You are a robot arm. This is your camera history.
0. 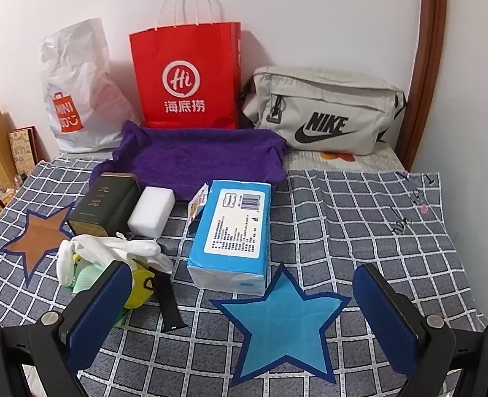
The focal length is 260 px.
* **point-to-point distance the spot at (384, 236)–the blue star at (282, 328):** 22cm.
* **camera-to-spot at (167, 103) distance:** 55cm.
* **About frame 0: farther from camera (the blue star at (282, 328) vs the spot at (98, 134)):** The spot at (98, 134).
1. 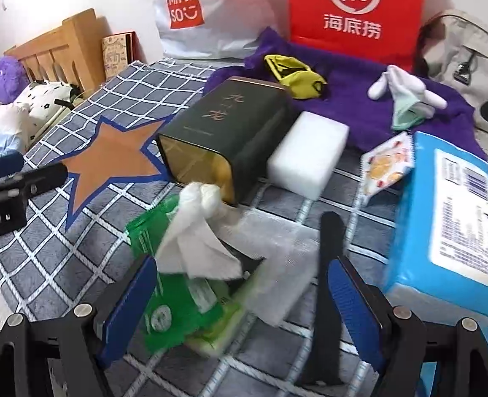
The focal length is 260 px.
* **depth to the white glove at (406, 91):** 27cm.
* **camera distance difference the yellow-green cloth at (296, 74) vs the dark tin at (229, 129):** 11cm.
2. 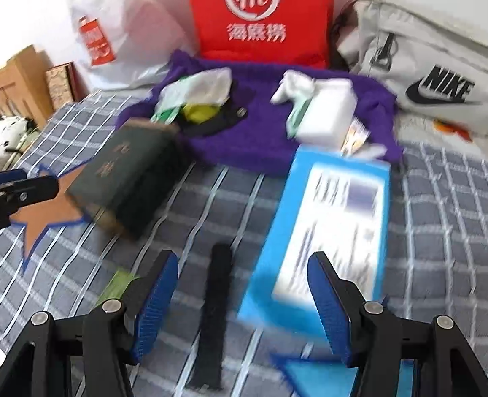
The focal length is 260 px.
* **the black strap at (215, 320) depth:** 20cm.
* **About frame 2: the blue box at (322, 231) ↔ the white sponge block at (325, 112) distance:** 16cm.
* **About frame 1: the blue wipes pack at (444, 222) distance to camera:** 14cm.
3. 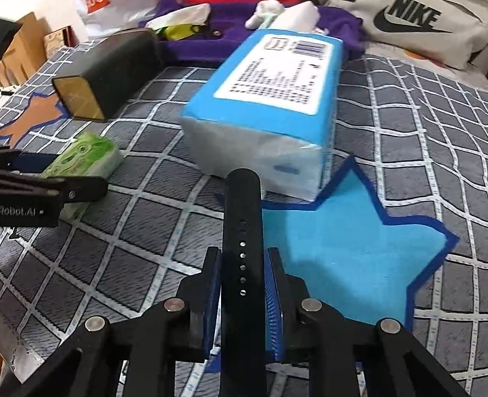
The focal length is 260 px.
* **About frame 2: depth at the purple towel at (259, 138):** 32cm.
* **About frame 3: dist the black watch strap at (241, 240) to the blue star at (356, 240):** 7cm.
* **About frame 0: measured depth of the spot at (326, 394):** 21cm.
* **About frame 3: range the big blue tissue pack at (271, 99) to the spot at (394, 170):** 11cm.
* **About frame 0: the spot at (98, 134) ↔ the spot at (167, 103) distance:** 18cm.
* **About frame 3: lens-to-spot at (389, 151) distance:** 19cm.
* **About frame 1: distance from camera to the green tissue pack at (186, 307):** 14cm.
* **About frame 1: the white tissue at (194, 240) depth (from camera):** 17cm.
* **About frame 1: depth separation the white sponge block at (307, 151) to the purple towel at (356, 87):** 13cm.
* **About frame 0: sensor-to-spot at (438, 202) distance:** 47cm.
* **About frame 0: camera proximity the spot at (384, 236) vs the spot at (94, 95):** The spot at (384, 236).
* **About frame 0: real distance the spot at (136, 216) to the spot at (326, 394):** 35cm.
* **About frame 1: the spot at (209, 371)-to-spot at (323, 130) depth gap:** 9cm.
